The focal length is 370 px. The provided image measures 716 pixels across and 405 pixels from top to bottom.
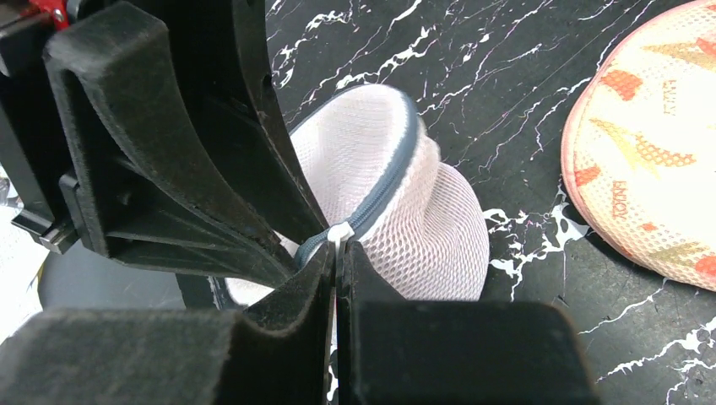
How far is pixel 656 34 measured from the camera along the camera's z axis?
21.2 cm

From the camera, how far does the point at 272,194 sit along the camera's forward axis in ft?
0.512

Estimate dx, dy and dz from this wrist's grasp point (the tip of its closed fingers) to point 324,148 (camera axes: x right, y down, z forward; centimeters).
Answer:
(-1.2, -5.1, 6.5)

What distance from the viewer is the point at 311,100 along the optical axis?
0.410 metres

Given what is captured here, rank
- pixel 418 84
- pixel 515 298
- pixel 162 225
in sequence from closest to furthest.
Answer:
pixel 162 225
pixel 515 298
pixel 418 84

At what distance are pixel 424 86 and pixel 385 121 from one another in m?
0.169

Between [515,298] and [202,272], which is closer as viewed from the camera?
[202,272]

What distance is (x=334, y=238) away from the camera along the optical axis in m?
0.142

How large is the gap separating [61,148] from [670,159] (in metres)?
0.268

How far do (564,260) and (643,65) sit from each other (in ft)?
0.420

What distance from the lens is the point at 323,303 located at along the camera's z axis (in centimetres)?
10.3

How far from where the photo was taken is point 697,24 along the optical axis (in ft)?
0.678

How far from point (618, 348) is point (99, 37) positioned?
28.9 cm

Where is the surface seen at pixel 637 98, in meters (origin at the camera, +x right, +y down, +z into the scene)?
(0.160, -0.062, 0.208)

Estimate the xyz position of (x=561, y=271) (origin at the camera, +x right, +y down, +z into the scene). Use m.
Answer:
(0.140, 0.045, 0.250)

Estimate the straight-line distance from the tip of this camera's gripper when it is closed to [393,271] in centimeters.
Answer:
3.0

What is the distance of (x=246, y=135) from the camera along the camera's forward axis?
0.137 metres

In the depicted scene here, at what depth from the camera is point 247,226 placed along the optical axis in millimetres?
126

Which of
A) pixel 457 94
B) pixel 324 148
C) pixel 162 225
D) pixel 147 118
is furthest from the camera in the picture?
pixel 457 94

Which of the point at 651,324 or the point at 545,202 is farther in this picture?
the point at 545,202

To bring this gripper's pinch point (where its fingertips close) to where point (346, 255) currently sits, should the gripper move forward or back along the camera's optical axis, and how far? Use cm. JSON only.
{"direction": "back", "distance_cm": 1.8}

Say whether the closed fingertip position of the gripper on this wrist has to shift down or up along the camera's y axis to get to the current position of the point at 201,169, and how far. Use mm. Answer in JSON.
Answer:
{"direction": "up", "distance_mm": 28}

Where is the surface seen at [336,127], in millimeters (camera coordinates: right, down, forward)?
(-13, -46, 216)

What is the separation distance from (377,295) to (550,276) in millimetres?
212

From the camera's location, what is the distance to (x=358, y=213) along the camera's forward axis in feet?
0.493

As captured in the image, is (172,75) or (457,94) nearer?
(172,75)

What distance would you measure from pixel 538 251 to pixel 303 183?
0.191 meters
